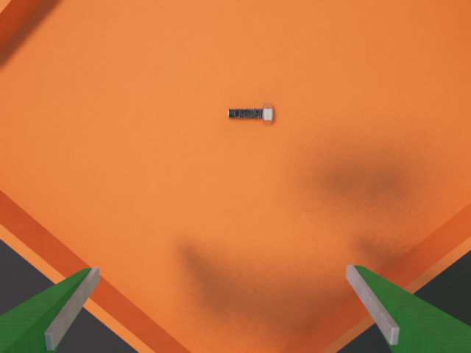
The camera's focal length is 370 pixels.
* **L/R offset from the gripper to point (x=330, y=63) (mm; use signs: + is right):** 55
* **the bolt located at (x=254, y=113) left or right of hand:** right
* **the tray located at (x=235, y=190) sideways correction (mm; use signs: + is right):** 7
* **lateral move to align with point (x=360, y=201) (mm; positive means right):** 77
* **hand lateral shift for point (x=423, y=150) (mm; count right as positive):** 109
* **the bolt located at (x=254, y=113) vert. offset from the gripper's centerline, wrist cam (mm; count down as positive):** -53
